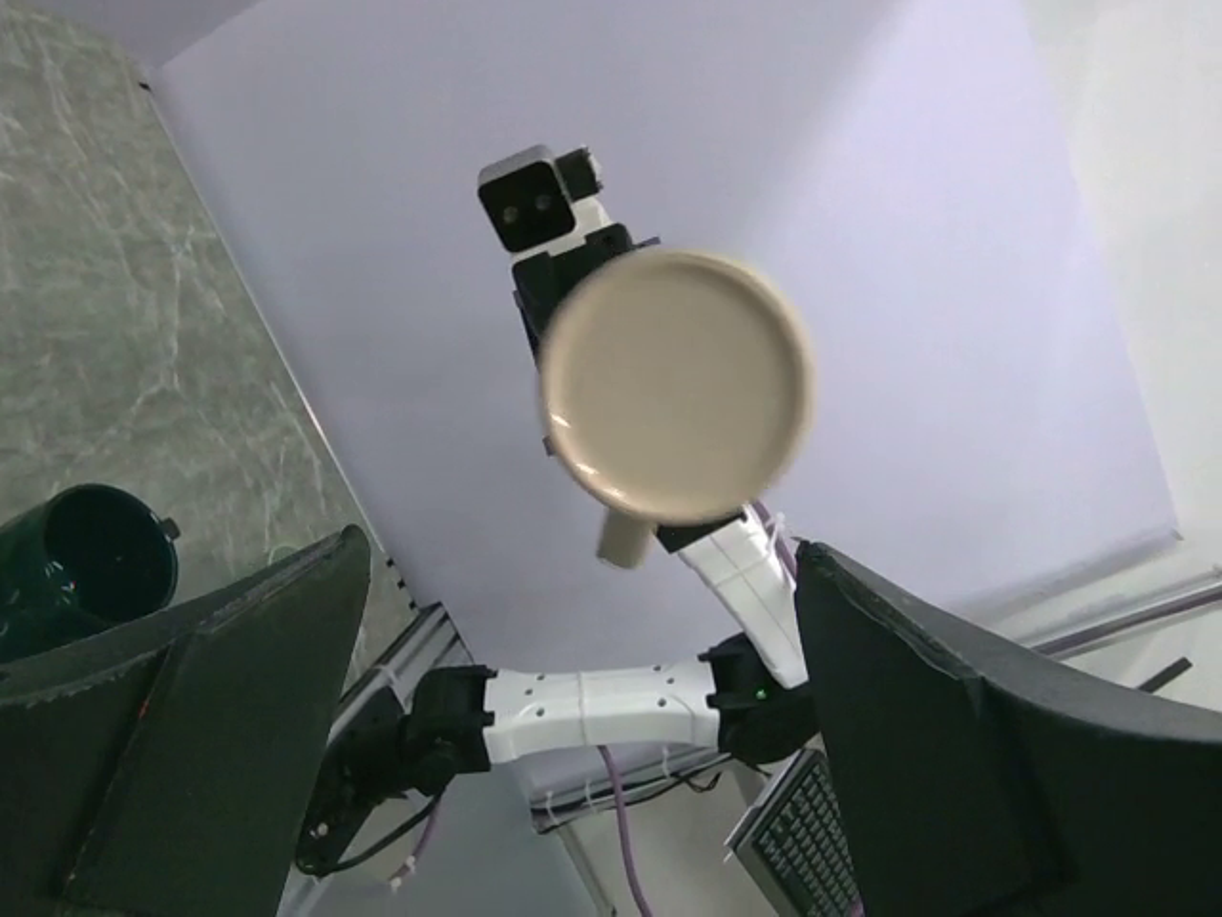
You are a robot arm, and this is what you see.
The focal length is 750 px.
From where this photo was taken, how far away is the dark green mug @ (x=86, y=558)?
[a] 0.790 metres
[b] 2.246 metres
[c] 1.332 metres
[d] 0.469 metres
d
From where this photo was taken, how far away is the tan mug @ (x=676, y=367)?
[a] 0.195 metres
[b] 0.057 metres
[c] 0.106 metres
a
What does the tan mug @ (x=676, y=367) measure across?
[a] 0.072 metres
[b] 0.019 metres
[c] 0.037 metres
a
